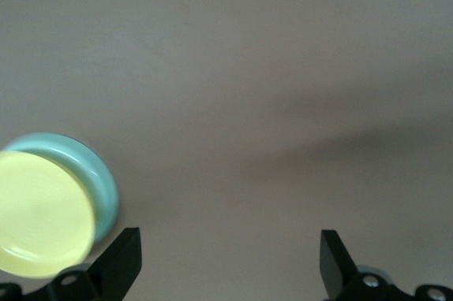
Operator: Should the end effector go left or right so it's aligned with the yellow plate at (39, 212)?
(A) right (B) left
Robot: (B) left
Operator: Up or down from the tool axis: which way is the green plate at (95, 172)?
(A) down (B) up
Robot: (A) down
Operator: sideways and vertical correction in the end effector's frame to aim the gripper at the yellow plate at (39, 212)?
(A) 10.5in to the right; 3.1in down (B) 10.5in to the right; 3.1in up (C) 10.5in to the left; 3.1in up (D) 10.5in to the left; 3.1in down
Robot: (D) 10.5in to the left; 3.1in down
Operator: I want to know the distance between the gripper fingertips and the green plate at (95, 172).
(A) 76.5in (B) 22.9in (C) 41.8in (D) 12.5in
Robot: (D) 12.5in
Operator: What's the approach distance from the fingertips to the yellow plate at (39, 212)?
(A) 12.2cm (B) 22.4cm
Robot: (B) 22.4cm
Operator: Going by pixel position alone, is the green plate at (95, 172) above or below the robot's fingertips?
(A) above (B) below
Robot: (A) above
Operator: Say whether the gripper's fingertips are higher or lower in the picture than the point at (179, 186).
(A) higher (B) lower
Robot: (B) lower
